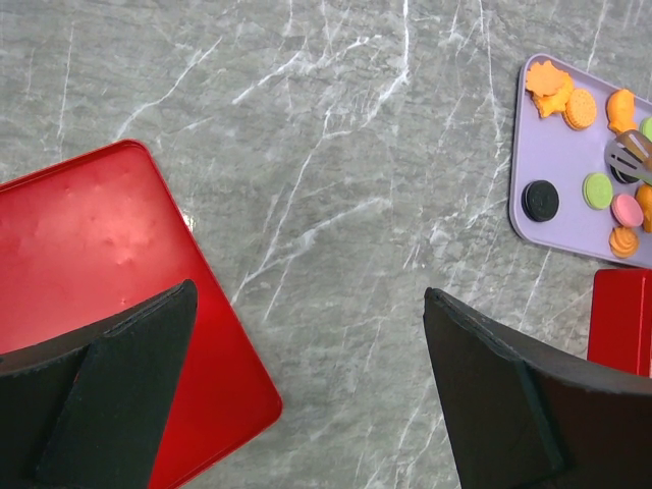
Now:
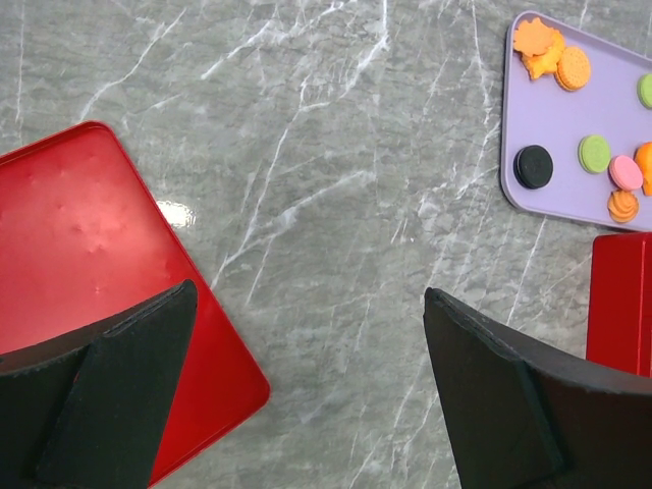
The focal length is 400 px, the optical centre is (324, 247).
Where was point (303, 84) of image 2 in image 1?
[327, 112]
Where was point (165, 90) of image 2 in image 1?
[198, 112]
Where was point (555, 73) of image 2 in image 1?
[563, 113]
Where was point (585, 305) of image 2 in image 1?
[585, 336]
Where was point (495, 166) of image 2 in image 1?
[504, 198]
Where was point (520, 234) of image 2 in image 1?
[525, 265]
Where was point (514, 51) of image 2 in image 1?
[526, 90]
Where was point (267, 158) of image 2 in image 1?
[290, 181]
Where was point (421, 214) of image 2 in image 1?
[432, 241]
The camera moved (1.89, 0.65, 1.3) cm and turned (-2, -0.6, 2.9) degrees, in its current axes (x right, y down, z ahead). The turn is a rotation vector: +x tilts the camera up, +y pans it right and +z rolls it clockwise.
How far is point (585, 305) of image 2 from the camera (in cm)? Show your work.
Same point in image 1: (585, 336)
Lens distortion: small
Without the rotation = (585, 336) rotated by (2, 0.6, -2.9) degrees = (593, 309)
Shift in x = 593 - 585 = 8 px, too small to triangulate
Depth ≈ 45.1 cm
